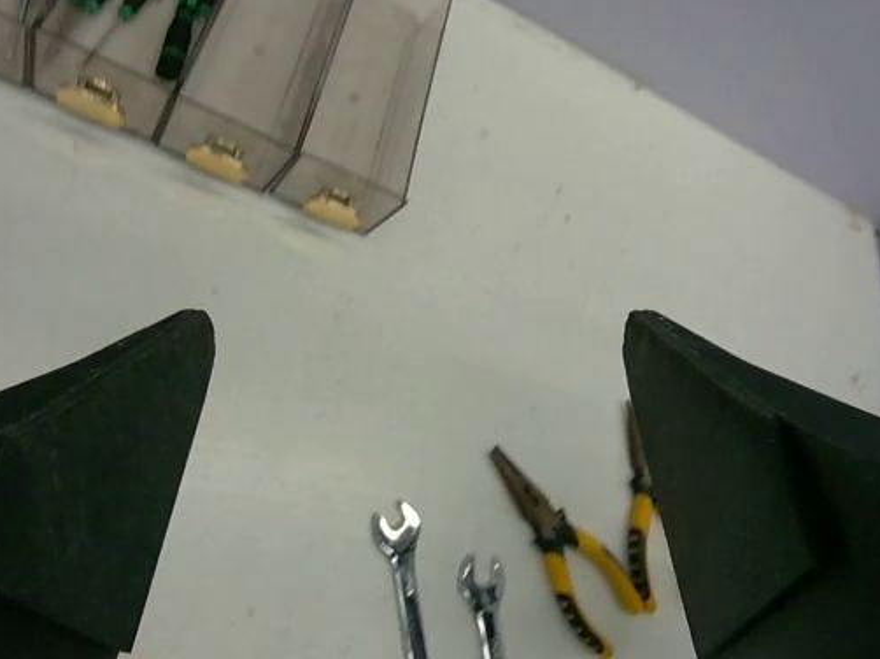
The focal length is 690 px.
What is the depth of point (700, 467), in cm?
10.6
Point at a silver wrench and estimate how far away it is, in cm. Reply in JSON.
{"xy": [397, 544], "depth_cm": 43.7}
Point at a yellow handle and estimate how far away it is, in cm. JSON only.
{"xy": [642, 566], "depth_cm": 51.8}
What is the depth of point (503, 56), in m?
0.647
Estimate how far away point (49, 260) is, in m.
0.388
